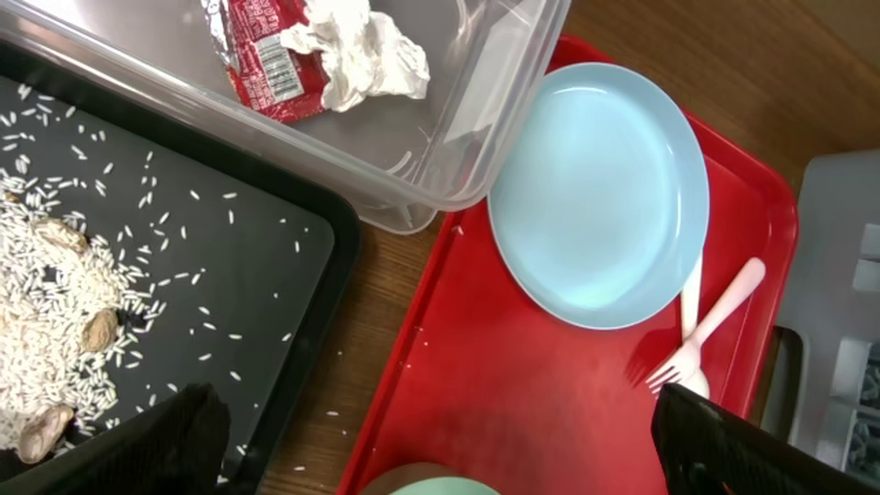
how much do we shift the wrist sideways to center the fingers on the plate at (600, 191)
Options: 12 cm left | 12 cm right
12 cm right
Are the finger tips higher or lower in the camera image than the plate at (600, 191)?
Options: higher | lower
lower
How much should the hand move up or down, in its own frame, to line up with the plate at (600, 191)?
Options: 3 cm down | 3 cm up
3 cm down
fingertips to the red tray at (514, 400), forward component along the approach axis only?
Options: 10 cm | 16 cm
16 cm
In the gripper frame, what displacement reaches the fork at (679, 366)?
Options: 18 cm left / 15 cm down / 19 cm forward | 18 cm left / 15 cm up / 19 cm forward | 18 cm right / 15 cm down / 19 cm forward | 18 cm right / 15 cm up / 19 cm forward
18 cm right / 15 cm down / 19 cm forward
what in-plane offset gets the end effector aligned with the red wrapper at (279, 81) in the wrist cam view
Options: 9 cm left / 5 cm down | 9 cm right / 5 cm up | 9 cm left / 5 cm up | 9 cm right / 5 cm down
9 cm left / 5 cm up
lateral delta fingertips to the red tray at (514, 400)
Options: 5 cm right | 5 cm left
5 cm right
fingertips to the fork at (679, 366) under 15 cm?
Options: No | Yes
No
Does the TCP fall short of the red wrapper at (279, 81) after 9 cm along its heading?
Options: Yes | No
Yes
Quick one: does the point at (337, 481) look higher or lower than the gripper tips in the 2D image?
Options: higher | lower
lower
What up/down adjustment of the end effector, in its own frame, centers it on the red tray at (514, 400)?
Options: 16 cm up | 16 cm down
16 cm down
